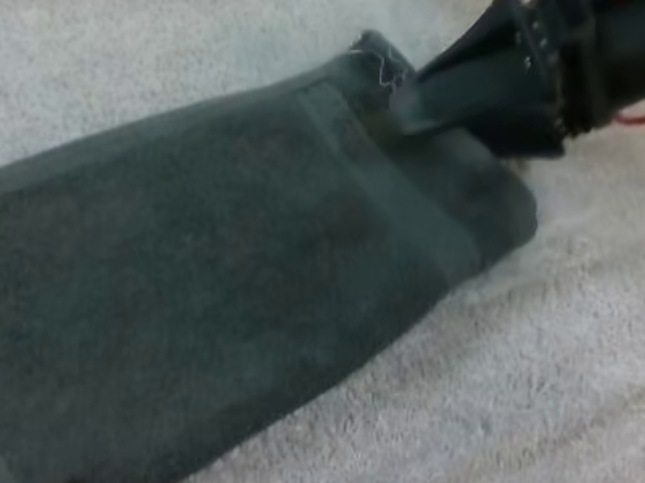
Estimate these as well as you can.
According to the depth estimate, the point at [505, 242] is 469 mm from the camera.
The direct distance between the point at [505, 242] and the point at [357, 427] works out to 121 mm.
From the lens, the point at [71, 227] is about 396 mm away.
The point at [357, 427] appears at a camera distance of 412 mm.
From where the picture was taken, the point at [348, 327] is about 423 mm away.
